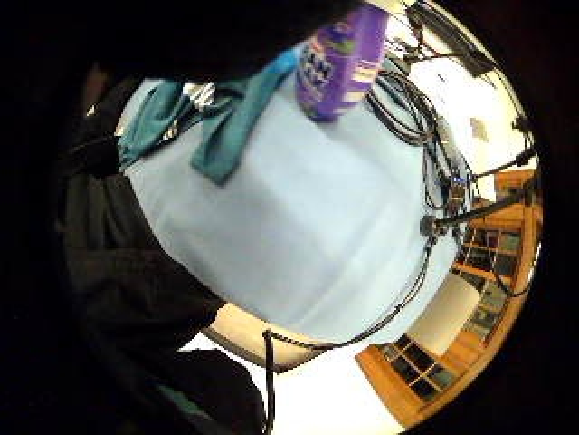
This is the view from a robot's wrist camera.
At what distance from the camera does the surface at column 212, row 174 appear?
A: 5.1 in
B: 9.0 in
A
What's the camera's distance to the surface at column 245, row 95?
A: 8.6 in
B: 4.9 in
C: 1.5 in
D: 2.7 in
B
Is the gap between the camera and the surface at column 284, row 272 smaller than 2 in?
A: No
B: Yes
A
Please estimate how far the surface at column 176, row 256 lies from the surface at column 212, row 174.
A: 4.4 in
B: 1.2 in
C: 2.3 in
A
Work out how far the surface at column 284, row 272 is from the surface at column 218, row 95.
A: 5.9 in
B: 8.9 in
B
Please report the distance between the lens and the surface at column 279, row 98.
A: 5.6 in
B: 2.9 in
A
